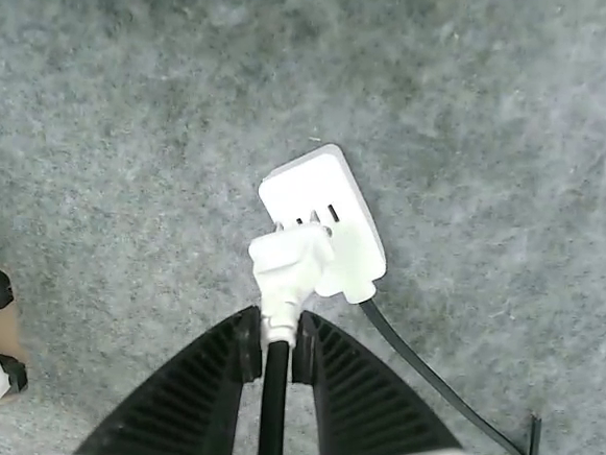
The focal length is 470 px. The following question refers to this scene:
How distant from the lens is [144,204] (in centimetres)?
18.8

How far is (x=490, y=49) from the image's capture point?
151 mm

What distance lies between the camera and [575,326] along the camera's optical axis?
0.197 meters

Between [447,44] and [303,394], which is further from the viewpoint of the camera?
[303,394]

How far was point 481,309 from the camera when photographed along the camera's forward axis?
197mm

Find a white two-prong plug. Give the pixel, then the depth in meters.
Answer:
[289,266], 0.122 meters

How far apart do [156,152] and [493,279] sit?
141 millimetres

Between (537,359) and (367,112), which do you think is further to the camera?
(537,359)

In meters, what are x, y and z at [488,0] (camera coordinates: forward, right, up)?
(0.145, 0.057, 0.069)

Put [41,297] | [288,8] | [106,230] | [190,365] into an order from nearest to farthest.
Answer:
[190,365]
[288,8]
[106,230]
[41,297]

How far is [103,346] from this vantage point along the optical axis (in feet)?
0.745

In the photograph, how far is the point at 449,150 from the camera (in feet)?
0.548

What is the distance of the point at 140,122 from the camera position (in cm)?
17.3

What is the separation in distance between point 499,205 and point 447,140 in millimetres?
33

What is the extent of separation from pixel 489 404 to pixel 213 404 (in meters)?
0.176

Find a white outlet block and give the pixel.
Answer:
(326,219)

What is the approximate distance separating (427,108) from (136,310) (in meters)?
0.152

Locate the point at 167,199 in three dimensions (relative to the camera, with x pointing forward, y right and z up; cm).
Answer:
(18.7, -5.4, 1.1)

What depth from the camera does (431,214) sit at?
0.587 ft
